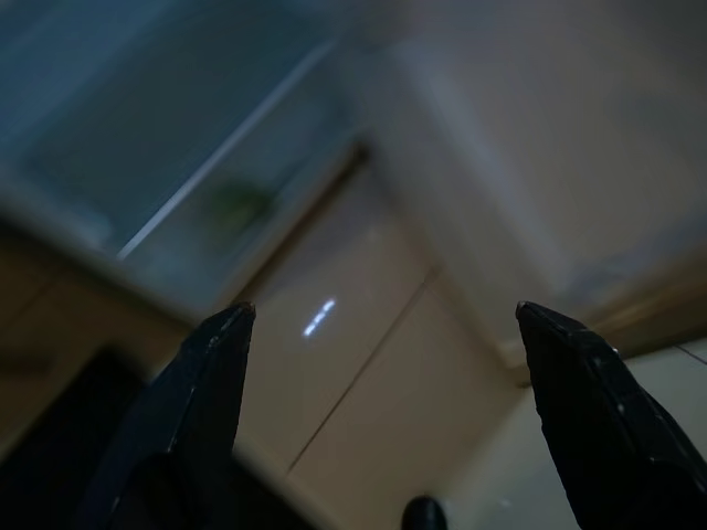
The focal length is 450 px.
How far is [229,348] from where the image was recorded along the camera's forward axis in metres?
0.085

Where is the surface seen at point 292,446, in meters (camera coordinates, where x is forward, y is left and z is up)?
(0.719, 0.105, -0.293)

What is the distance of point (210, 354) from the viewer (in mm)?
80

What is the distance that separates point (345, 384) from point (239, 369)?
68.0 cm

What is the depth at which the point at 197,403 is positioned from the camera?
7.1cm

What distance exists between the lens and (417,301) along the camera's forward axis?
30.97 inches

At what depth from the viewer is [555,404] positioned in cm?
9.2

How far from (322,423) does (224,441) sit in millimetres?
692

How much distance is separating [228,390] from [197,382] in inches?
0.43

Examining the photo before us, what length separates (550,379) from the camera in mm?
93

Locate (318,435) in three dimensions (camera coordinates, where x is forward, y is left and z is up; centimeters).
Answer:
(72.8, 6.3, -27.9)

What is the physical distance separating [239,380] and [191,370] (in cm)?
1.7

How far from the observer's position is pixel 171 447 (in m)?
0.064

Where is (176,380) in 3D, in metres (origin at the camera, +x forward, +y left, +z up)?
(0.076, 0.031, -0.020)

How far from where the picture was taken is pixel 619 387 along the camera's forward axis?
7.4 centimetres

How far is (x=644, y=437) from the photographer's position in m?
0.068
